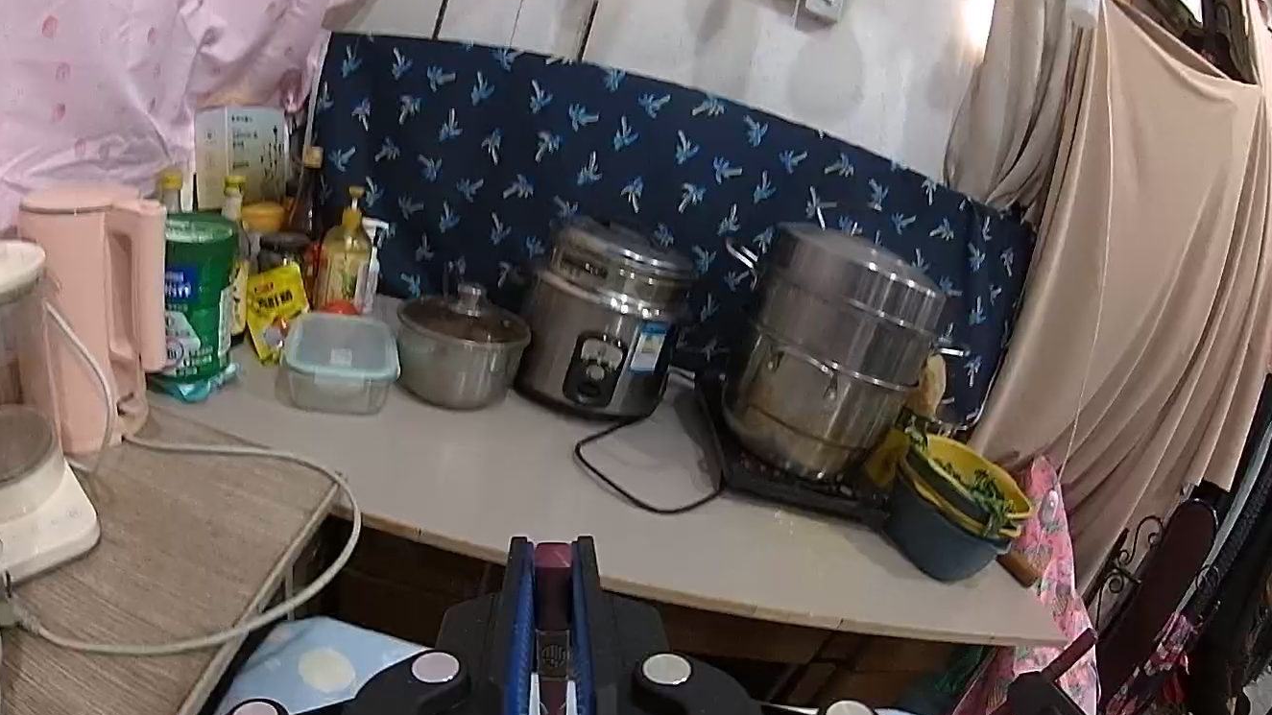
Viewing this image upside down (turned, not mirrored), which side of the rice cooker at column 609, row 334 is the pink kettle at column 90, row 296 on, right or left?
Right.
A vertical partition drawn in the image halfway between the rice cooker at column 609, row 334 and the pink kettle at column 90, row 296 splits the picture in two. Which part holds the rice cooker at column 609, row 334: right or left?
Right.
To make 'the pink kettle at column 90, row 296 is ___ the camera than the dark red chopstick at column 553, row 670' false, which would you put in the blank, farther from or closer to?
Closer to.
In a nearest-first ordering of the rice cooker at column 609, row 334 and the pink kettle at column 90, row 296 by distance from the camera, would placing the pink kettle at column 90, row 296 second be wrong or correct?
Wrong.
